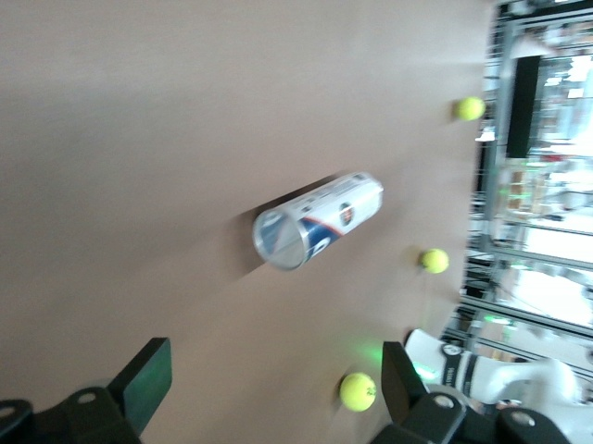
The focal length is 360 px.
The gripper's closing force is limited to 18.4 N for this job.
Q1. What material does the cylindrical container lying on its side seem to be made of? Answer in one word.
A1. Metal

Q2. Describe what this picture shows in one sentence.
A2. A robot gripper's camera looks at a plain, light brownish surface holding a mostly white can on its side and a few yellow-green balls, with a white robot arm and metal framing at the right.

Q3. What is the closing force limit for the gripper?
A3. The closing force limit is 18.4 N.

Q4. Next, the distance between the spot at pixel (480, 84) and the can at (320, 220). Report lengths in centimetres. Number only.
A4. 115.5

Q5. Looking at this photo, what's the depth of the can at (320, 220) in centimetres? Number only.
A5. 41.7

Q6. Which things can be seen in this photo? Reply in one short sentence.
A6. There is a can, three yellow-green balls, black gripper fingers, part of a white robot arm and some metal framing.

